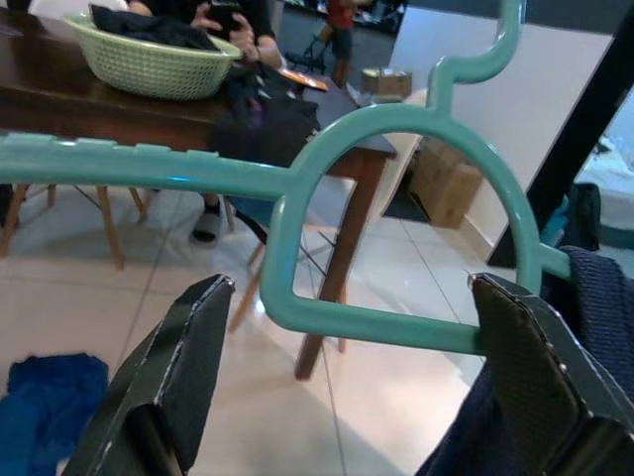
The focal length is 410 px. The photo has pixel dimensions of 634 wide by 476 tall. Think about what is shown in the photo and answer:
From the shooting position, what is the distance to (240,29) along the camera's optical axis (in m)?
1.094

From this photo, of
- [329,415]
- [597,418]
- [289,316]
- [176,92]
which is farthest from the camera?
[329,415]

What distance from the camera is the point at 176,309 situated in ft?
0.282

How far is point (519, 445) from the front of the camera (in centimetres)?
7.8

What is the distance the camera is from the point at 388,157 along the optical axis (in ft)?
2.549

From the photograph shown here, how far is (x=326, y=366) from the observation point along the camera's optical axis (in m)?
1.123

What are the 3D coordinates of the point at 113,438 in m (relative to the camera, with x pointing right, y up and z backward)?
(-0.031, -0.031, -0.060)

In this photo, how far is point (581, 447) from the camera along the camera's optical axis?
66 mm

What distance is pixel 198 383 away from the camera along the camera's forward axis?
0.081 metres

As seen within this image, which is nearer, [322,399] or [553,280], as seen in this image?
[553,280]

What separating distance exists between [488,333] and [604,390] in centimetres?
3.2

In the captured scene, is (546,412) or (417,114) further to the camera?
(417,114)

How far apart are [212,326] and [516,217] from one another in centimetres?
9.1

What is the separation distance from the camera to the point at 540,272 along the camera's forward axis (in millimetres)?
111

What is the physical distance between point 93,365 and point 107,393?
106.6cm

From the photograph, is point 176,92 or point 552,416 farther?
point 176,92

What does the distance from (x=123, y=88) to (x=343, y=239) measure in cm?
50.9

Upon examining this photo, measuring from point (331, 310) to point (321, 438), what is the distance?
962mm

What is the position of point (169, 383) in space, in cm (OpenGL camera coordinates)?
(-2.5, -2.5, -6.8)

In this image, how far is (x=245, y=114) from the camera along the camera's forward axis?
2.284ft

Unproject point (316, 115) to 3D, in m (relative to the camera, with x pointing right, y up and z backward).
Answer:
(-0.005, 0.231, -0.773)

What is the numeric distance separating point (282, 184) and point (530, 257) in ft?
0.234

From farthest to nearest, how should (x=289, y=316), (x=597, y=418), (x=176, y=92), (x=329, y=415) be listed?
(x=329, y=415) > (x=176, y=92) > (x=289, y=316) > (x=597, y=418)
